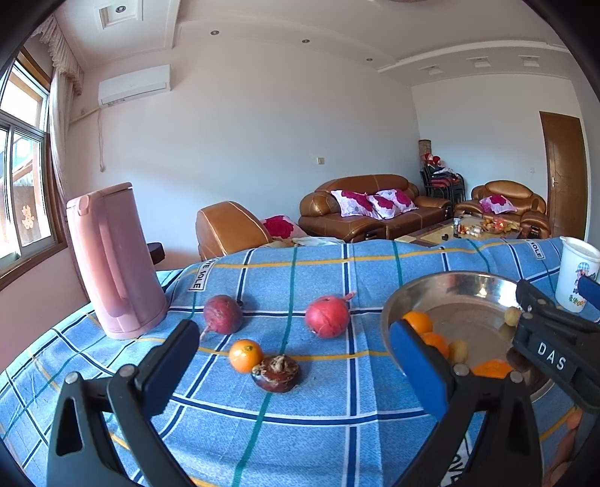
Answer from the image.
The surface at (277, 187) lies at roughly 2.56 m from the camera.
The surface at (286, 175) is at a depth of 2.58 m.
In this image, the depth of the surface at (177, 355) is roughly 0.08 m.
